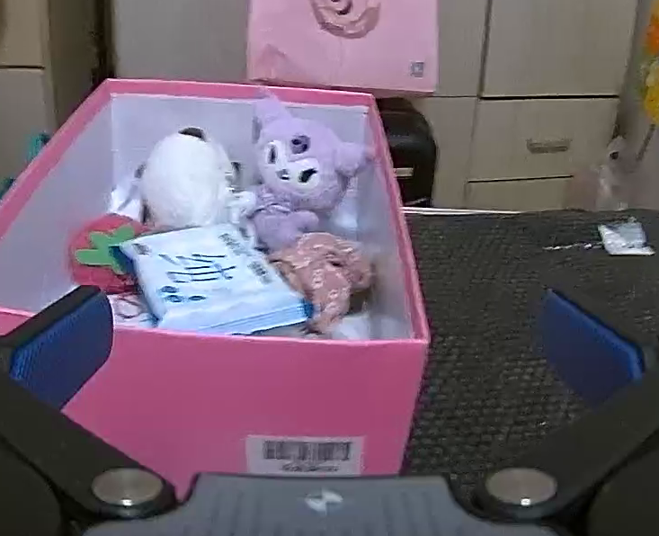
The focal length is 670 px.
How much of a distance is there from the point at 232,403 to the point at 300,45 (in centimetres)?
88.7

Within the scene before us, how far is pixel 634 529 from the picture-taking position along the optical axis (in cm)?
5.7

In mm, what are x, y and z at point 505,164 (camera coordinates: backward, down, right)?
(-1399, -216, 380)

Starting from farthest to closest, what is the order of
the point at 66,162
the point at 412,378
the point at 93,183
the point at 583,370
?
the point at 93,183, the point at 66,162, the point at 412,378, the point at 583,370

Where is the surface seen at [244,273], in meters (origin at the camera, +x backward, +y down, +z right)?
(-0.377, 0.004, -0.047)

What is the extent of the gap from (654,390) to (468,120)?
4.287 feet

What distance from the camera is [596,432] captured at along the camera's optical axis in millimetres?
73

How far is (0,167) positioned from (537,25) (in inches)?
46.54

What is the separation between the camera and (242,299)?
1.146ft

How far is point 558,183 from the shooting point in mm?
1452

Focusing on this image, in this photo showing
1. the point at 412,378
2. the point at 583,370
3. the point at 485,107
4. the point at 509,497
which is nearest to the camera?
the point at 509,497

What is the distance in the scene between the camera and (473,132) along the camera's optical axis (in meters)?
1.34

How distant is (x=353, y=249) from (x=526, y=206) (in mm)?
1150

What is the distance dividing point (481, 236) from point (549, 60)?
0.89 metres

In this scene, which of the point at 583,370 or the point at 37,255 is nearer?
the point at 583,370

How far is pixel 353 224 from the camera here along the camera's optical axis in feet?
1.59

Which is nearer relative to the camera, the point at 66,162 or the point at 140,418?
the point at 140,418

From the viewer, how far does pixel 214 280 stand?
0.37 meters

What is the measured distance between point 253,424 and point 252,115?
283 mm

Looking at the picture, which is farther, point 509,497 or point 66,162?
point 66,162

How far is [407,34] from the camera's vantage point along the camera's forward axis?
106.4 centimetres

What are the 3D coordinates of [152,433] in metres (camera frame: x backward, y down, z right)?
(-0.280, 0.074, -0.076)

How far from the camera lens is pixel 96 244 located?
423 millimetres
